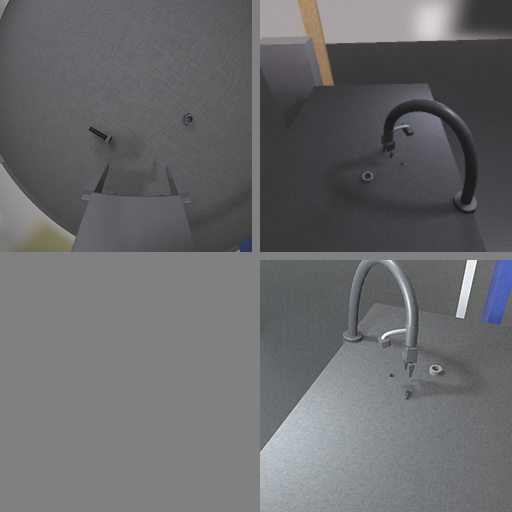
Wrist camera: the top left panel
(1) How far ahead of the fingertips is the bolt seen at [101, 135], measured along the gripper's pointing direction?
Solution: About 0.056 meters.
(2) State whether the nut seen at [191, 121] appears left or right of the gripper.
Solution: From what I can see, right.
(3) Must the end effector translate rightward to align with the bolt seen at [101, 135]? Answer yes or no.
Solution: no
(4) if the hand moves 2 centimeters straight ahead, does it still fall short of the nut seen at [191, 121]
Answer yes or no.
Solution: yes
